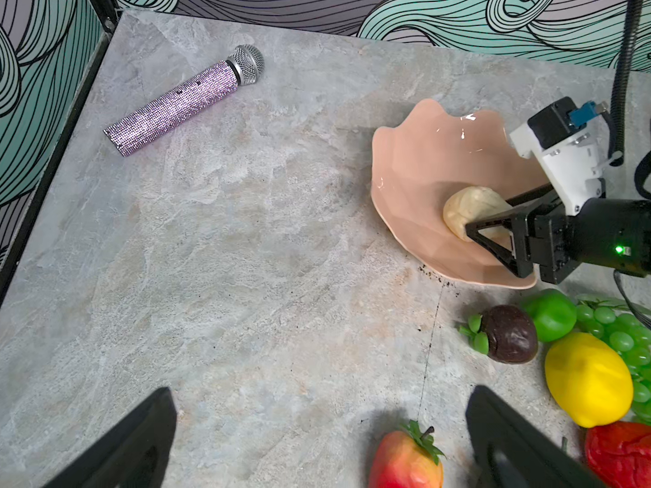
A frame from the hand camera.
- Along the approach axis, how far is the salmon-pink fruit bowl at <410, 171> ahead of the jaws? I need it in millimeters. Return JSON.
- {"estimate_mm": 352}
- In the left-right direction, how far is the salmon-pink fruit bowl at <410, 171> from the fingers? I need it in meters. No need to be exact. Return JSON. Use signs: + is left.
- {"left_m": -0.13}
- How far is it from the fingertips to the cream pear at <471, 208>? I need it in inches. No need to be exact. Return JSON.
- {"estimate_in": 13}
